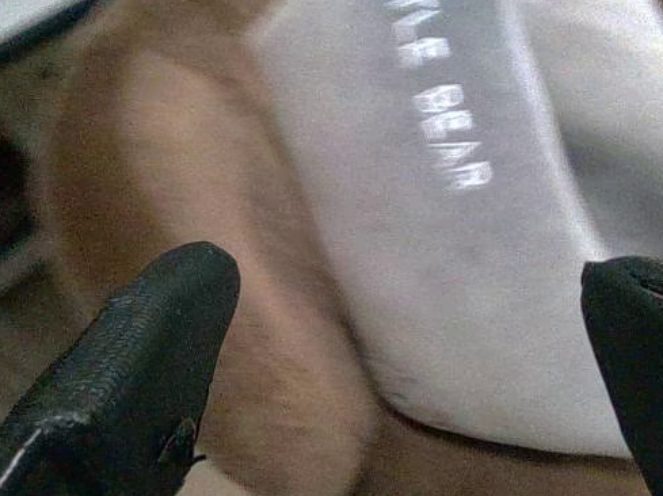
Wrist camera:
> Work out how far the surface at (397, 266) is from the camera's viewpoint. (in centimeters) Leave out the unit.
41.1
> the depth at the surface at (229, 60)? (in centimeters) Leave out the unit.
55.8
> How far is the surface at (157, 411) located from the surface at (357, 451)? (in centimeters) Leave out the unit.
44.4
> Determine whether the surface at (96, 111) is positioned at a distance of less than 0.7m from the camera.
yes
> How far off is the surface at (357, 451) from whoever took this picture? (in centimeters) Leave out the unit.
48.4
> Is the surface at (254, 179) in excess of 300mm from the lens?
yes
